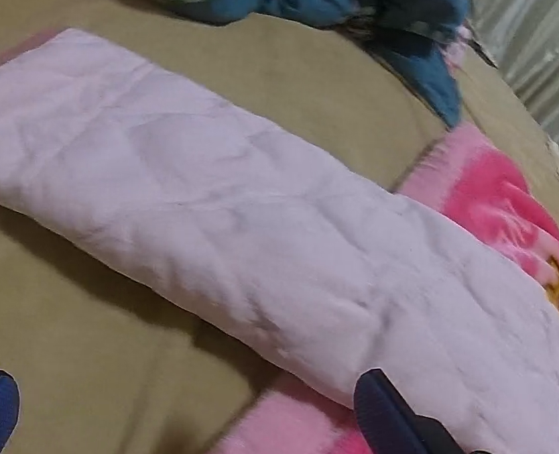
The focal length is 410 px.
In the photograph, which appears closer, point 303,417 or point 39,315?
point 39,315

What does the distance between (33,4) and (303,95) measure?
0.254 meters

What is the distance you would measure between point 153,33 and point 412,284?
0.283 m

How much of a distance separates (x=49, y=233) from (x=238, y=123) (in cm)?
13.1

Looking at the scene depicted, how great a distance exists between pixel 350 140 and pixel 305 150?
0.399 ft

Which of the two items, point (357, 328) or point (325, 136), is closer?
point (357, 328)

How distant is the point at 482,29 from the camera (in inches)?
83.82

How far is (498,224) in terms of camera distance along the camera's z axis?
0.411 metres

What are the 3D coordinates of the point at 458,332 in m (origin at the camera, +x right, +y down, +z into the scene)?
(0.099, 0.053, 0.204)

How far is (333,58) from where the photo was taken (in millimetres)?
468

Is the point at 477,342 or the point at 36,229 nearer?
the point at 36,229

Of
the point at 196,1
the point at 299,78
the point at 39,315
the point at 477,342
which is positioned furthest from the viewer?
the point at 299,78

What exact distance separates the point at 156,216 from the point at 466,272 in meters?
0.204

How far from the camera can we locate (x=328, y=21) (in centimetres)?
49.8

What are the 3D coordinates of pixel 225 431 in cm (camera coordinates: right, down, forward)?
(-2.0, 8.6, 15.7)

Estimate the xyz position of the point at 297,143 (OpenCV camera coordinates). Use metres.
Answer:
(0.013, -0.054, 0.262)

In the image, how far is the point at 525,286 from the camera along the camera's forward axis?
0.954 ft

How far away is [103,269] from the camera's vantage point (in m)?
0.171

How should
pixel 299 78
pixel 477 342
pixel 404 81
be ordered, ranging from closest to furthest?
pixel 477 342
pixel 299 78
pixel 404 81

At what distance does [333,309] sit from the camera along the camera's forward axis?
174 mm

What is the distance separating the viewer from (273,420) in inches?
6.49

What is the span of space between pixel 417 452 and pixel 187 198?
13.7cm

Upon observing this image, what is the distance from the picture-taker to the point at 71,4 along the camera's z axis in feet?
0.951
